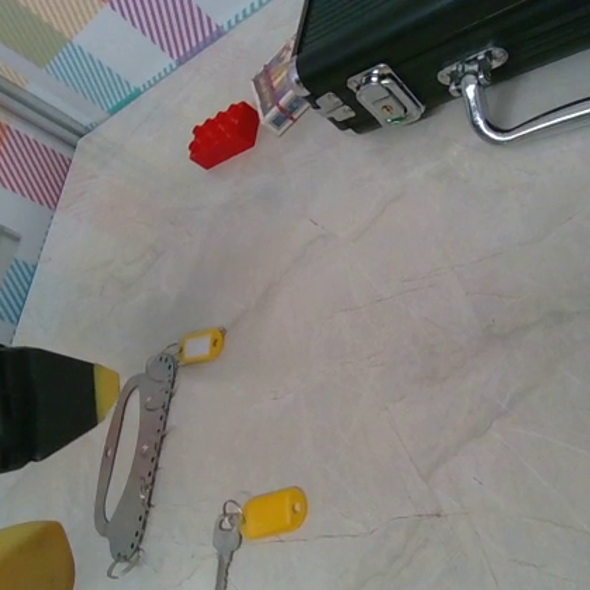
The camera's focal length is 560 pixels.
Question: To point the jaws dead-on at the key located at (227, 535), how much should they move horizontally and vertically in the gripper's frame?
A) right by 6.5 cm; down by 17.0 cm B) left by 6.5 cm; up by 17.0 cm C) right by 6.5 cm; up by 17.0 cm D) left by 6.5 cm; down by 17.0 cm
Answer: D)

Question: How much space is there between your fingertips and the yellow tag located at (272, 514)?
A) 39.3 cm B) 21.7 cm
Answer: B)

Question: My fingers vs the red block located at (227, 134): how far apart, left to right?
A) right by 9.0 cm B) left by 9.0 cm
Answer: B)

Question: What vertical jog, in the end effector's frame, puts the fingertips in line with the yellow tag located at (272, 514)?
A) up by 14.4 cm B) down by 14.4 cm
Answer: B)

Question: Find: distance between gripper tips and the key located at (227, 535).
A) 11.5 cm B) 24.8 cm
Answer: B)

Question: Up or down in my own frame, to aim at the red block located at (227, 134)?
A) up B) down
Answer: A)

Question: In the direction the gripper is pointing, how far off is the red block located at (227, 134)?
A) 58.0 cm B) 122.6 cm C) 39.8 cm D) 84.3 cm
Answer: C)

